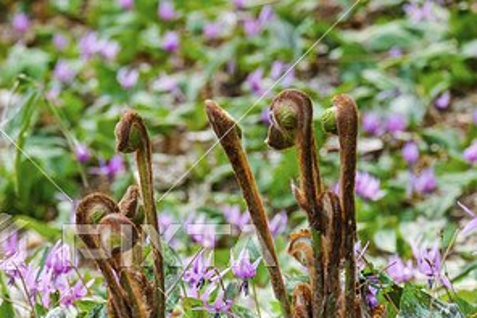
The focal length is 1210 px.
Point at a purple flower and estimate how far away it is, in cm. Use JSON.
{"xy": [429, 262], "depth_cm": 104.0}
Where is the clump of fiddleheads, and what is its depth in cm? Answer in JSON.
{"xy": [128, 263], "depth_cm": 91.3}
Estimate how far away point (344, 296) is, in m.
0.957
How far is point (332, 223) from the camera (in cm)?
90.2
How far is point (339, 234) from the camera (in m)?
0.908
